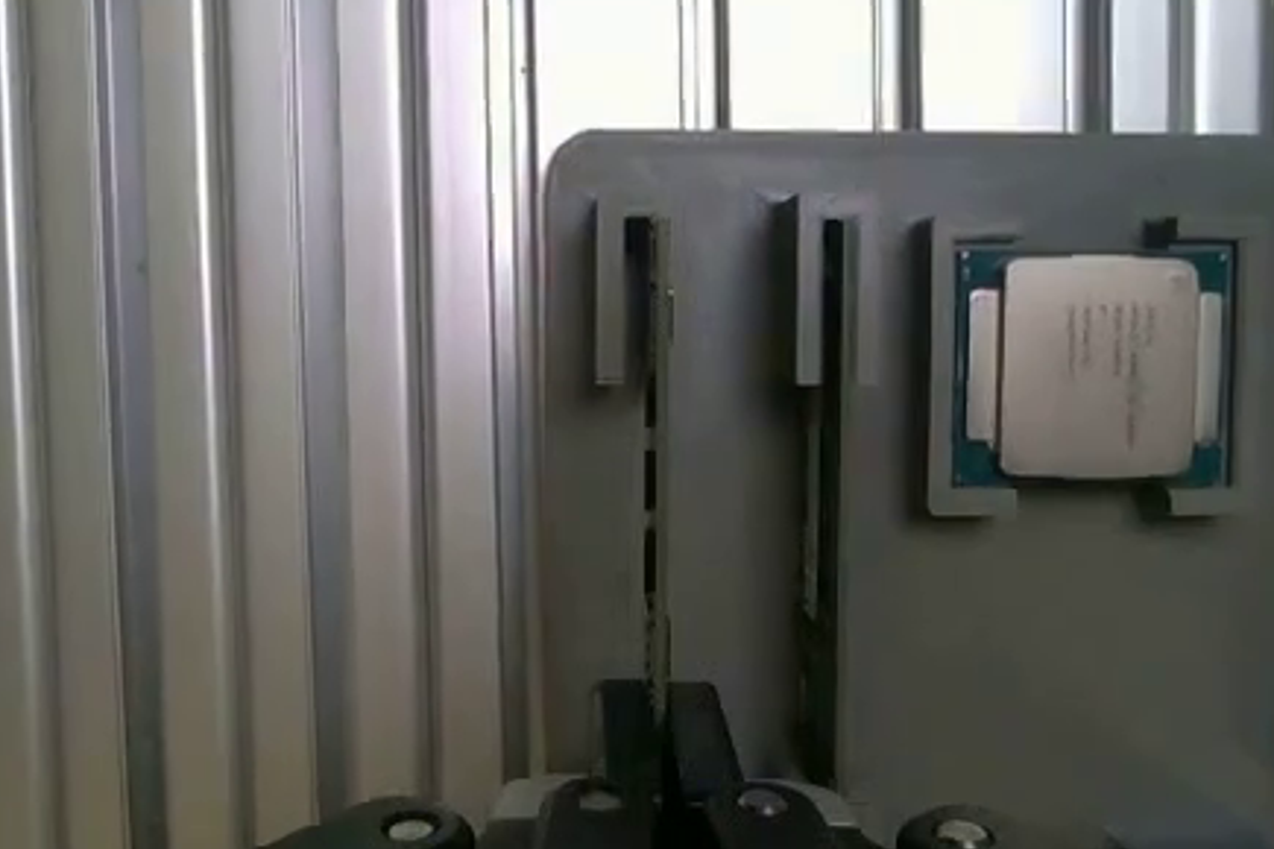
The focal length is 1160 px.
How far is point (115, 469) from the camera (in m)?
0.239
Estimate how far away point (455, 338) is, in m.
0.238
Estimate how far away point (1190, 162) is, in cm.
23.0
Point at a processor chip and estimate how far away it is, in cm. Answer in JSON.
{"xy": [1099, 329], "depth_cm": 21.7}
